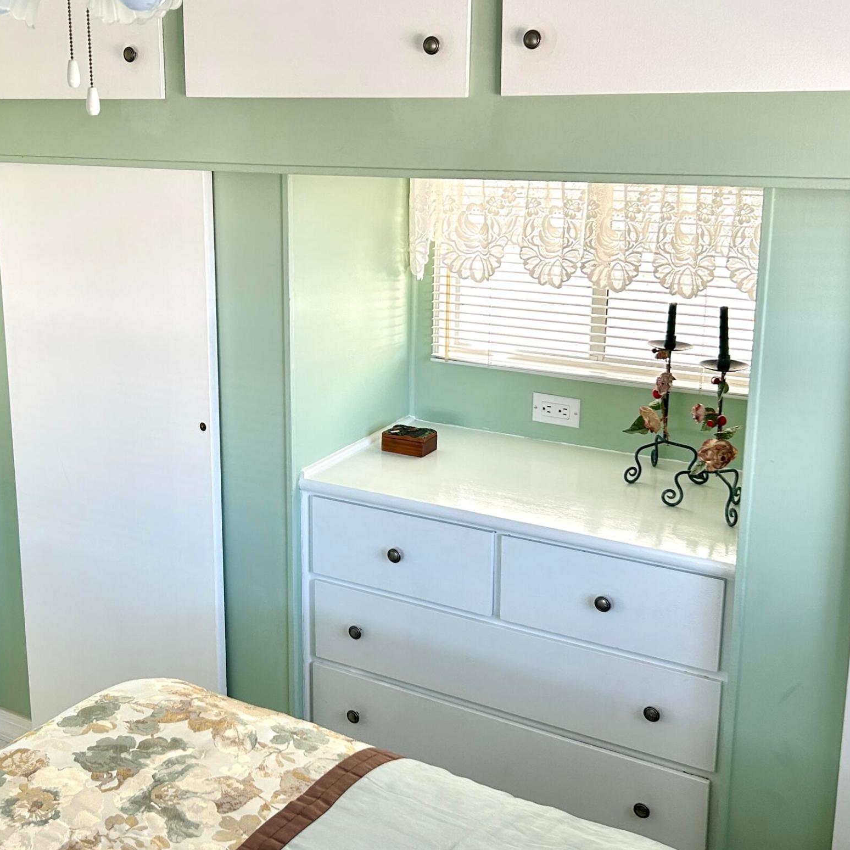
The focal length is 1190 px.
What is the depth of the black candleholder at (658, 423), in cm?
247.3
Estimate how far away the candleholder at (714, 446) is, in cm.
228.3
